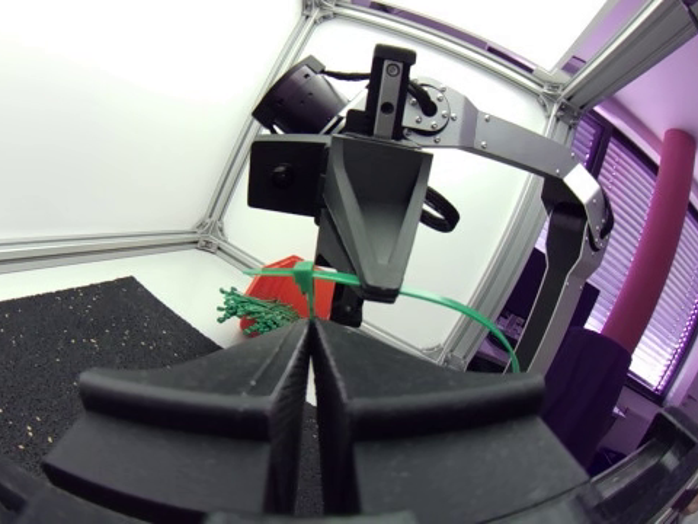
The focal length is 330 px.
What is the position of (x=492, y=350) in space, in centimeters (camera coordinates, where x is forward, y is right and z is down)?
(137.5, 66.0, 40.6)

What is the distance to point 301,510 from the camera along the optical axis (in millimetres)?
261

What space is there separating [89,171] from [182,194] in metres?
0.287

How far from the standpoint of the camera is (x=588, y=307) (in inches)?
64.16

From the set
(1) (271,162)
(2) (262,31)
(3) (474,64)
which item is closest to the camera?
(1) (271,162)

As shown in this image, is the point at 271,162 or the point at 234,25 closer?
the point at 271,162

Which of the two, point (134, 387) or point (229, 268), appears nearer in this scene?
point (134, 387)

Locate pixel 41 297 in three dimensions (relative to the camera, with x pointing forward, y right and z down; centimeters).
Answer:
(29.5, -40.5, 5.9)

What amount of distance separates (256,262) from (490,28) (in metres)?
0.831

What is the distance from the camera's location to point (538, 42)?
0.517m

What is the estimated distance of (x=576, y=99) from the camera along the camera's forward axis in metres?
0.575

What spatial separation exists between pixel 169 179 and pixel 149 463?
29.27 inches

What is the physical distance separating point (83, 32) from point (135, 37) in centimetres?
10.7

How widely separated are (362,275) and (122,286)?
508mm

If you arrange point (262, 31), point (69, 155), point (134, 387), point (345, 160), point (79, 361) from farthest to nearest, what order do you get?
point (262, 31)
point (69, 155)
point (79, 361)
point (345, 160)
point (134, 387)

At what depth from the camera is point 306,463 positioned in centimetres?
32.9

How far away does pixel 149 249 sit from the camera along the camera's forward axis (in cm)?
62.5

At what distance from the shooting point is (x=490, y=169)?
0.739 m

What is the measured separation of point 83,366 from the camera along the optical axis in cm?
26.5

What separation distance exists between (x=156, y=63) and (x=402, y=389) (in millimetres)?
637

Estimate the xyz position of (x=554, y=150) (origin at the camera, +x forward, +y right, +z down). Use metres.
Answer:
(0.290, 0.224, -0.112)

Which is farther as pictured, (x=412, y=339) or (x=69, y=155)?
(x=412, y=339)

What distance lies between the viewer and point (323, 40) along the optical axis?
2.489 ft
